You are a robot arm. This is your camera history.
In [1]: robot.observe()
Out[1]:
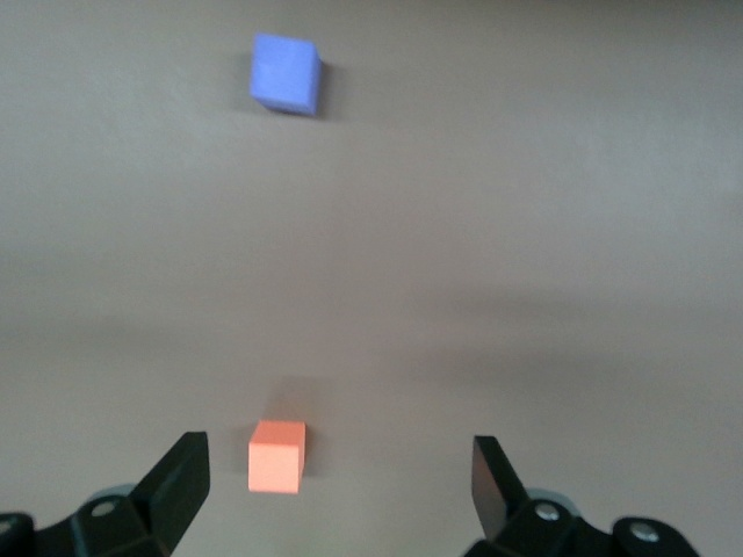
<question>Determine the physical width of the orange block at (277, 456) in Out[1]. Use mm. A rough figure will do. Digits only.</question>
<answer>69</answer>
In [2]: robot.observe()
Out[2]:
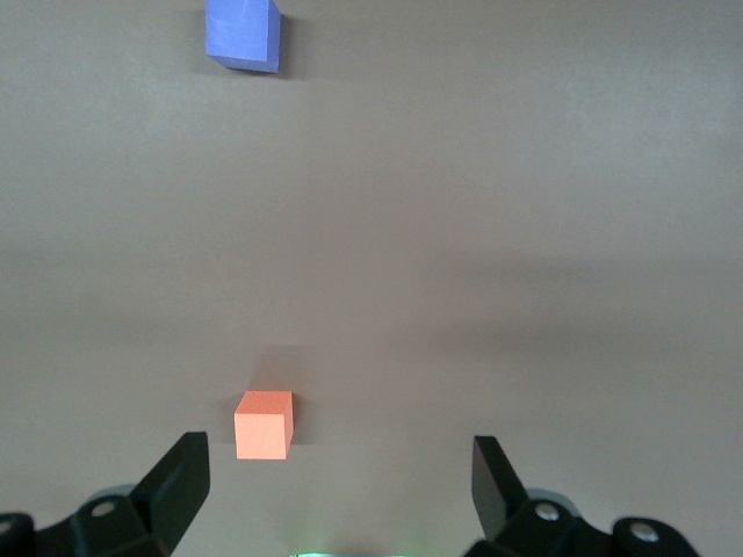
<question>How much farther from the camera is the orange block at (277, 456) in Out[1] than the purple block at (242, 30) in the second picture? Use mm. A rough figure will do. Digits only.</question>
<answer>112</answer>
